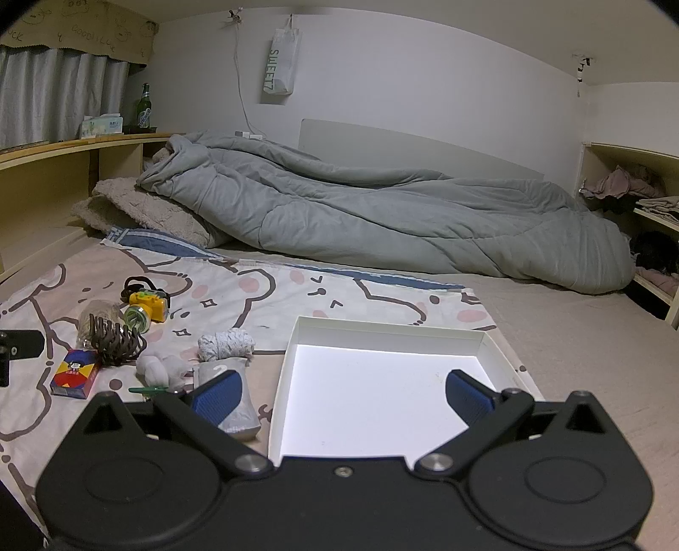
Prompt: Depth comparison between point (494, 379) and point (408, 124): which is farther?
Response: point (408, 124)

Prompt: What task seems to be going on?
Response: Putting small items into a box

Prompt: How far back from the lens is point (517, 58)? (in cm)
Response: 100.8 centimeters

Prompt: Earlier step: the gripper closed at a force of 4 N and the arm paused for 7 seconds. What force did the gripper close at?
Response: The gripper closed at a force of 4 N.

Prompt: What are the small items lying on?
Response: A patterned cloth on a bed

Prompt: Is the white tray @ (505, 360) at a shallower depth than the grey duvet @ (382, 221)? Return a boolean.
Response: true

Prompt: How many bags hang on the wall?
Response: One

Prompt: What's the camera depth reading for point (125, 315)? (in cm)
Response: 43.8 centimeters

